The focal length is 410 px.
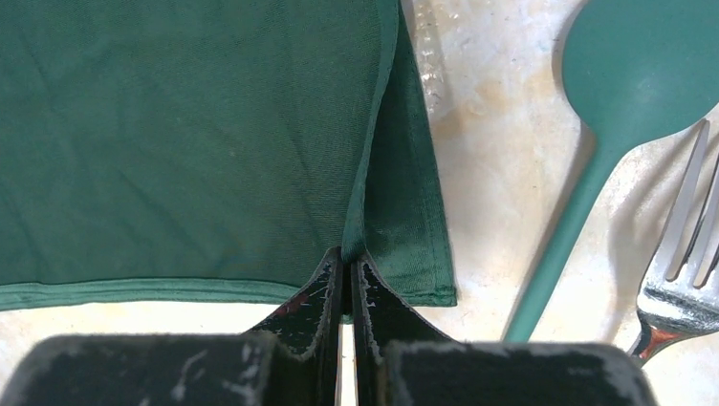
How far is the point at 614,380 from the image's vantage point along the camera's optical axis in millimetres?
32

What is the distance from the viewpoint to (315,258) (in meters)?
0.181

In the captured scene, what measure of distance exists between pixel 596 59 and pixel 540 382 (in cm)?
10.9

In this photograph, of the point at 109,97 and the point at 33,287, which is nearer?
the point at 109,97

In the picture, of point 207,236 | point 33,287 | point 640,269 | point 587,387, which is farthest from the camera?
point 33,287

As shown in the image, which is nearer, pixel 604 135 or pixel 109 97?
pixel 604 135

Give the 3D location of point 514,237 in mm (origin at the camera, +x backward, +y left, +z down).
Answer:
(-151, -57, 13)

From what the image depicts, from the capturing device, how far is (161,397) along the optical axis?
31 millimetres

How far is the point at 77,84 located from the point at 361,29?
0.137m

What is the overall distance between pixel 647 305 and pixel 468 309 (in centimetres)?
6.4

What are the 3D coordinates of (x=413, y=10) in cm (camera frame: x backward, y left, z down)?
(-13.0, -1.7, -6.1)

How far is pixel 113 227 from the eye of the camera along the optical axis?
0.217 m

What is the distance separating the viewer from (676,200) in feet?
0.389

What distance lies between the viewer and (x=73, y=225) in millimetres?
226

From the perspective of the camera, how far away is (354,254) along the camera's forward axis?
0.133 metres

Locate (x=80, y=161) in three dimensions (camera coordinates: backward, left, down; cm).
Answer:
(-20.4, 13.9, -2.0)

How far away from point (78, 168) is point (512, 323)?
0.217m

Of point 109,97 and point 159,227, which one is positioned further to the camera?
point 159,227

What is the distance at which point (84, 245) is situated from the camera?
23.2cm

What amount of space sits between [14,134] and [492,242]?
0.782ft

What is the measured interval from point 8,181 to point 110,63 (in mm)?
113

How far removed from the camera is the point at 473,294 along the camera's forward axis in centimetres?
16.7

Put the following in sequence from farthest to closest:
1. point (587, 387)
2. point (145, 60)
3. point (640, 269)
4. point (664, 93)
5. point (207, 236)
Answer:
point (207, 236) → point (145, 60) → point (640, 269) → point (664, 93) → point (587, 387)
